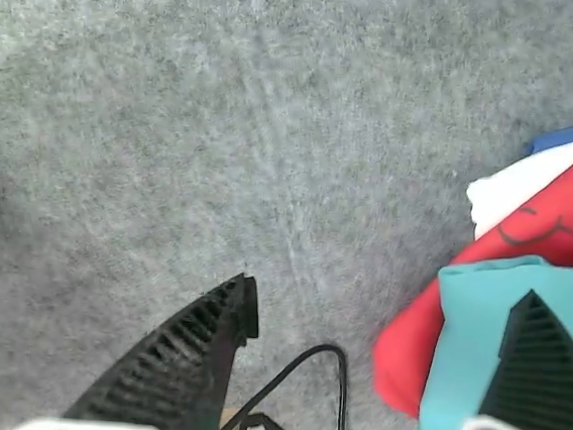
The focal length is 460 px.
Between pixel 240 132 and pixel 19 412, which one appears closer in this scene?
pixel 240 132

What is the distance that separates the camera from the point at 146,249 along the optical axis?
236 millimetres

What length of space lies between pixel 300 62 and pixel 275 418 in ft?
0.66

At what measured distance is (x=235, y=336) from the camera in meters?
0.12

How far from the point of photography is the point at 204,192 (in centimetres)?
22.4

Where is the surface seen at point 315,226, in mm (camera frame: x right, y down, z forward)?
(14, 6, 229)

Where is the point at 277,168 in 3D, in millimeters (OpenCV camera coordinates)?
(-4, -22, 219)

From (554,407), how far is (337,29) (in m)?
0.16

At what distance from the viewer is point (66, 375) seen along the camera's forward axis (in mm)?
266

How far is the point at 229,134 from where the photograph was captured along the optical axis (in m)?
0.21

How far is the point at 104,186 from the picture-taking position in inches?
8.84

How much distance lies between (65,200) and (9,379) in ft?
0.41

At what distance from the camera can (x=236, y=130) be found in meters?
0.21

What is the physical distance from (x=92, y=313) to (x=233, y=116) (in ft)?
0.44

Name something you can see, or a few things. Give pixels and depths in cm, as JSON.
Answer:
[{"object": "red shirt", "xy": [547, 232], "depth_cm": 18.4}, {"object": "teal shirt", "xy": [485, 314], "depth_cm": 18.3}]

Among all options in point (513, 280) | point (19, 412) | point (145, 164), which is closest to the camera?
point (513, 280)

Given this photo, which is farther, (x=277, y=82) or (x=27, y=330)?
(x=27, y=330)

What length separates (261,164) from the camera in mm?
218
